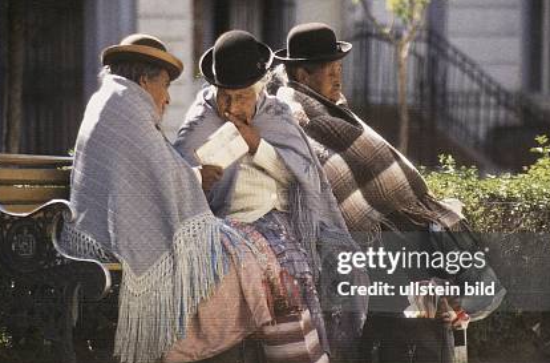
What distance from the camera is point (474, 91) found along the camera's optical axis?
43958 mm

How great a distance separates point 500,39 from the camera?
45.5 metres

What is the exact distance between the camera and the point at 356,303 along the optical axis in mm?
14980

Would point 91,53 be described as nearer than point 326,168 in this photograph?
No

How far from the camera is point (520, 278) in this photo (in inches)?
688

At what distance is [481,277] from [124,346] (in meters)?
1.92

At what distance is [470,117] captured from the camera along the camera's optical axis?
142 ft

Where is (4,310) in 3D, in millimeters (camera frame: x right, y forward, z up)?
(-1118, 14539, -533)

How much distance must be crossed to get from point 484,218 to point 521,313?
504mm

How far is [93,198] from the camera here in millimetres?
14276

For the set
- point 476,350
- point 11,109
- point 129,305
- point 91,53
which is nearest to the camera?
point 129,305

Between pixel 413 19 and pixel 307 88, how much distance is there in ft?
63.1

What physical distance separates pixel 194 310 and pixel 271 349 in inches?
15.1

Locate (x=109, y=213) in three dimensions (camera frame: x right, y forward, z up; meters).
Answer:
(-0.67, 14.17, -0.13)

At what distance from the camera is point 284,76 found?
15743 mm

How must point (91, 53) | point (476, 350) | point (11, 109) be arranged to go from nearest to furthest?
point (476, 350), point (11, 109), point (91, 53)

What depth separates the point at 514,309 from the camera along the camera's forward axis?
1735 cm

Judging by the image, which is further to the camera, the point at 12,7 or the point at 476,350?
the point at 12,7

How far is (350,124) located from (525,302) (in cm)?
233

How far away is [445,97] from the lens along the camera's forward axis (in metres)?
42.4

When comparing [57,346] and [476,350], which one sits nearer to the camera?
[57,346]

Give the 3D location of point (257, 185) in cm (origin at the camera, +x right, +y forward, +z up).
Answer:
(-8, 1477, -2)

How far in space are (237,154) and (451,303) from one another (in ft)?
3.83
